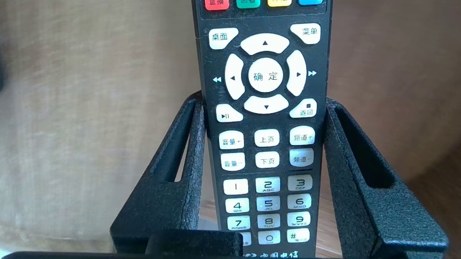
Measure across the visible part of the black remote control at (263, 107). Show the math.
True span ≈ 4.5 cm
Edge pixels: (205, 107), (324, 107)
Span in pixels = 324 − 205 = 119 px
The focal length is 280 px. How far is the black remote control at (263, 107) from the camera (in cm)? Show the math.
Depth = focal length × true span ÷ span in pixels = 280 × 4.5 ÷ 119 = 10.6 cm
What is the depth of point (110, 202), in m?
0.184
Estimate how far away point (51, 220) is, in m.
0.196
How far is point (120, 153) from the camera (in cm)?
16.2
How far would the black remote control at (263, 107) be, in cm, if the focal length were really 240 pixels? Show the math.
Depth = focal length × true span ÷ span in pixels = 240 × 4.5 ÷ 119 = 9.1 cm
